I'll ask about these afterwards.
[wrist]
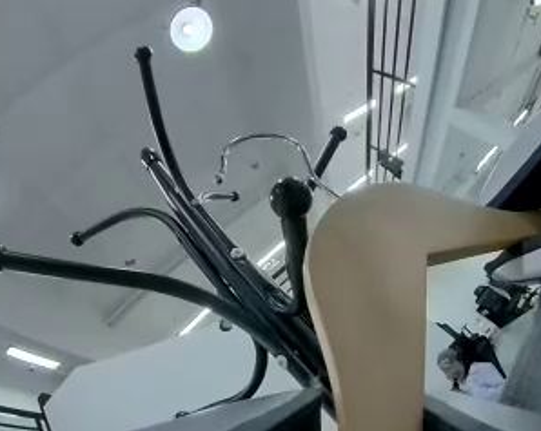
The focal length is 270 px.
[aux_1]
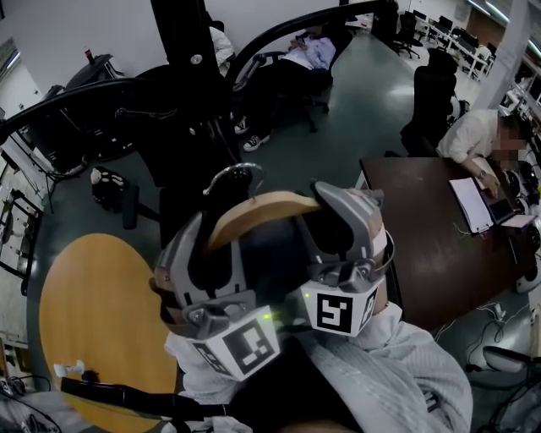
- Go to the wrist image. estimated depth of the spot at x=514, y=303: 3.77 m
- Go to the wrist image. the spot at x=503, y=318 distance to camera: 3.78 m
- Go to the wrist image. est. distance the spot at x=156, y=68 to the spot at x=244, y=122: 1.85 m
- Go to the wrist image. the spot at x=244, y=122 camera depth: 5.35 m
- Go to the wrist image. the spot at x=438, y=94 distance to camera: 2.68 m
